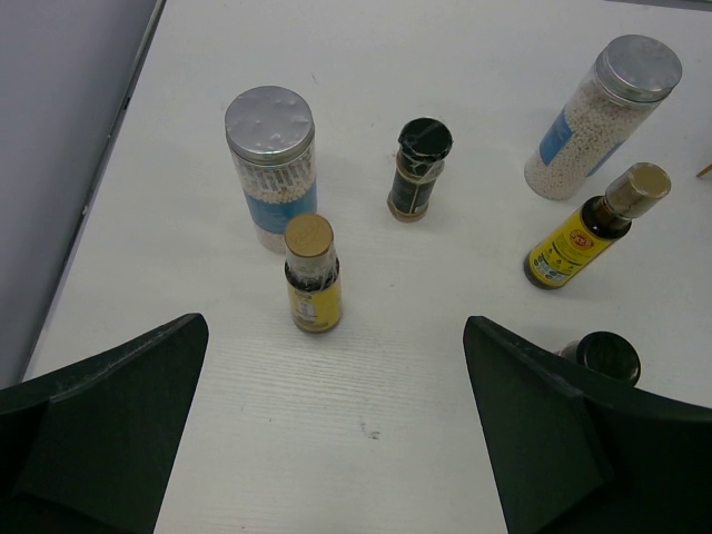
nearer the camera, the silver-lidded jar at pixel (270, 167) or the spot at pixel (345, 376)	The silver-lidded jar at pixel (270, 167).
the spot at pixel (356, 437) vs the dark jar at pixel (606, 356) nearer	The dark jar at pixel (606, 356).
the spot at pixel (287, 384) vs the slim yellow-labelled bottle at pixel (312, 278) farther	The spot at pixel (287, 384).
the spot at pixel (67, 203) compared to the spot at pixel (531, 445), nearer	The spot at pixel (531, 445).
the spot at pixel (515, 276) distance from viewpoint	40.5cm.
